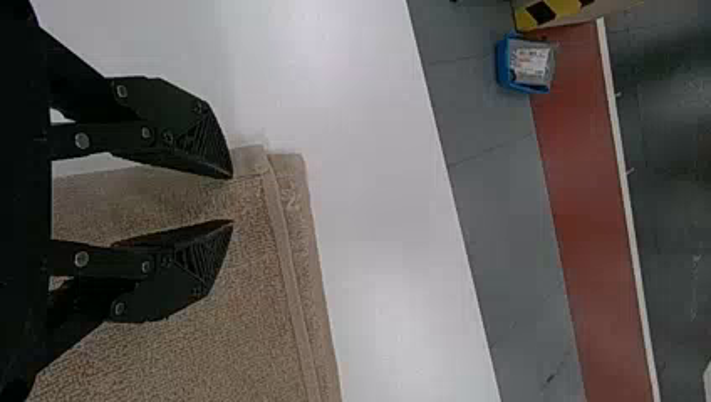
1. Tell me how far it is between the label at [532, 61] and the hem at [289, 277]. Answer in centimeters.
172 cm
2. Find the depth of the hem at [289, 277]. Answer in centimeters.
24 cm
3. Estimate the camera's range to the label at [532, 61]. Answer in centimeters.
159 cm
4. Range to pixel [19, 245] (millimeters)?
97 mm
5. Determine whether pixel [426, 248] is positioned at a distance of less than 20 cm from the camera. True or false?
false
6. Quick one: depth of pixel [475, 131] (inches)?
62 in
